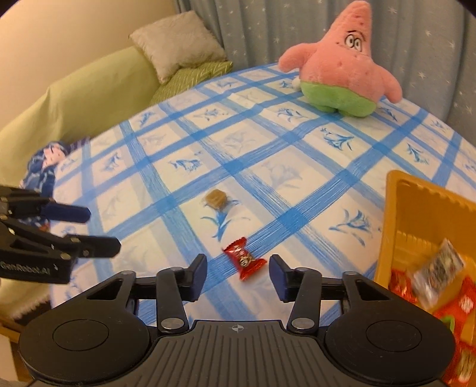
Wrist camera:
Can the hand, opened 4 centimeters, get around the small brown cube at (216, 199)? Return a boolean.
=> True
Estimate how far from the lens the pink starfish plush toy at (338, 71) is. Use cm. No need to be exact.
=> Close to 30 centimeters.
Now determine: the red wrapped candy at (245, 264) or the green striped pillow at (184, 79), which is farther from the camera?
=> The green striped pillow is the farther one.
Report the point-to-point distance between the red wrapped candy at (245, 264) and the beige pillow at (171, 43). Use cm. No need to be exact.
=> About 122 centimeters apart.
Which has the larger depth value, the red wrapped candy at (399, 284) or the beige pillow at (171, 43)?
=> My answer is the beige pillow.
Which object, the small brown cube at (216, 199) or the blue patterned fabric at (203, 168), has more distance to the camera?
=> Probably the blue patterned fabric.
